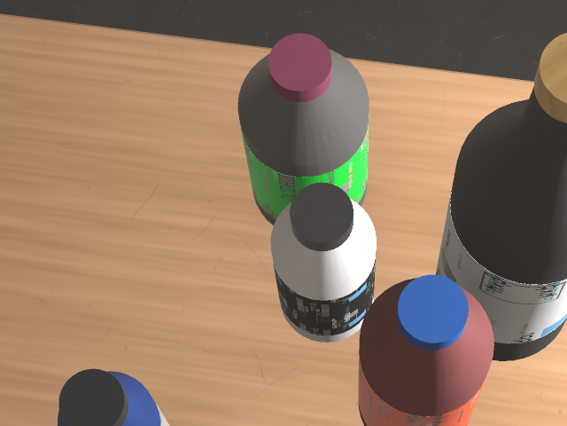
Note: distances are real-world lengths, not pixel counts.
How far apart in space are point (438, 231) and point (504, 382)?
3.69 inches

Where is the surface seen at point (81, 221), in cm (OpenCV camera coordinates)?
(-11.6, 0.5, 84.3)

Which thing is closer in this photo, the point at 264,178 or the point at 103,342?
the point at 264,178

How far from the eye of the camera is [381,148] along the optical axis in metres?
0.849

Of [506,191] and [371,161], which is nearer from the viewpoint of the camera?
[506,191]

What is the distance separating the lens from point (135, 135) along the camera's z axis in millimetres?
859

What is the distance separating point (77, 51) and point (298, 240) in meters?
0.247

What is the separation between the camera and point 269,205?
80.4cm

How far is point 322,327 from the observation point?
30.83 inches

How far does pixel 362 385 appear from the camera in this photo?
71.5 cm

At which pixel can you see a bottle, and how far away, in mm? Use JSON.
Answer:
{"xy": [304, 123], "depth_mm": 709}

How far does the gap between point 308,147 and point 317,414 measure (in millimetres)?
164

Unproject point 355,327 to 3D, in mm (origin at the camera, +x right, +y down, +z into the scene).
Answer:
(40, 63, 803)

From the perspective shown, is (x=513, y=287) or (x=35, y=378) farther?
(x=35, y=378)

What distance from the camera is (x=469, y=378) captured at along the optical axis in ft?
2.162

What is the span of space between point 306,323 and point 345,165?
0.093 m

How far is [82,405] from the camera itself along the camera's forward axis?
0.660 m

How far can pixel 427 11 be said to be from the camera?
166.4 cm
